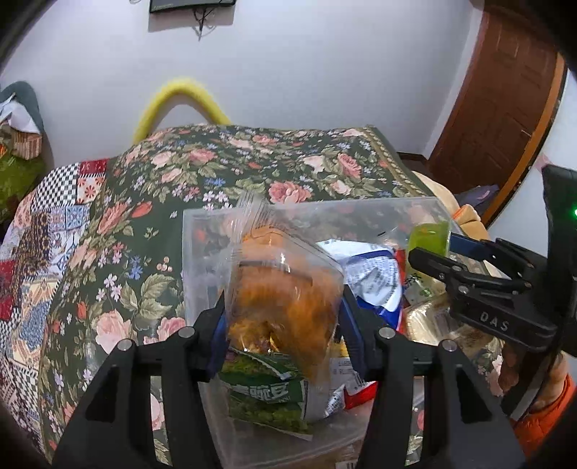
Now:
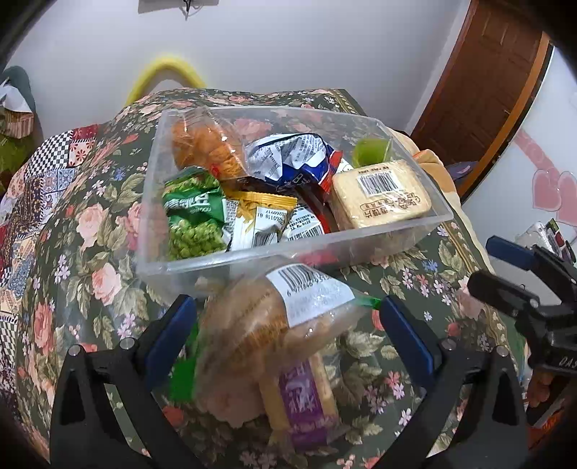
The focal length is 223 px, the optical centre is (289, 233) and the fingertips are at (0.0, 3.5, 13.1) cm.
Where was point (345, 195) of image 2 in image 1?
[418, 339]
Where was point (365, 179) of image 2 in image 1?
[438, 317]
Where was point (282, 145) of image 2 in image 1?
[354, 273]
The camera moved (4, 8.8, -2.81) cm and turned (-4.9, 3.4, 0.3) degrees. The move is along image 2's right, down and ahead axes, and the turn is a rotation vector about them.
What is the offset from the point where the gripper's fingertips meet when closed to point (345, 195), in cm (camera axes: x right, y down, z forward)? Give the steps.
In image 1: (418, 339)
Lens distortion: too large to triangulate
Depth by eye ≈ 15.5 cm
Right of the camera = (x − centre x) × depth ÷ focal length = (345 − 289) × 15.5 ÷ 223 = 3.9 cm
Down from the camera = (y − centre y) × depth ÷ focal length = (195 − 233) × 15.5 ÷ 223 = -2.6 cm
From the fingertips = (right, down, depth) − fingertips = (3.9, -2.6, 15.5) − (0.0, 3.5, 13.1) = (3.9, -6.1, 2.4) cm
If I closed now, would that point be between the fingertips? no
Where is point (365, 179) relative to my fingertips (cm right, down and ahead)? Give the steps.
In image 1: (438, 317)
Lens distortion: too large to triangulate
Depth by eye ≈ 16.0 cm
Right of the camera ≈ 5.8 cm
Down from the camera ≈ -4.1 cm
From the fingertips = (right, down, depth) − fingertips = (5.8, -4.1, 16.0) − (0.0, 3.5, 13.1) = (5.8, -7.6, 2.9) cm
If I closed now, would that point be between the fingertips? no
